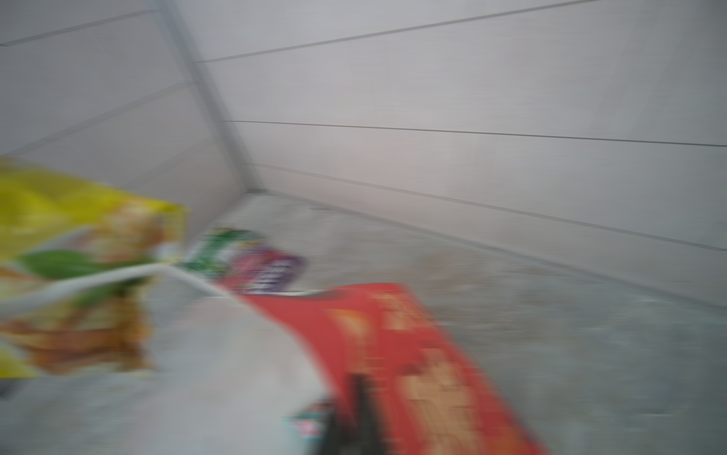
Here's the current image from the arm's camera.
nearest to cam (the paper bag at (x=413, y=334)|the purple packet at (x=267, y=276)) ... The paper bag.
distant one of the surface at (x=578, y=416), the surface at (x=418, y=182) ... The surface at (x=418, y=182).
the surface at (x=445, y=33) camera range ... 0.341 meters.
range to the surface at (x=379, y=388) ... 0.113 meters.
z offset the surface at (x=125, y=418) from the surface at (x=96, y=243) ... 0.281 meters.
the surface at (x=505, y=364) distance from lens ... 0.349 meters.
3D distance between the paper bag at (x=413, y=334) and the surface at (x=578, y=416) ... 0.307 meters.
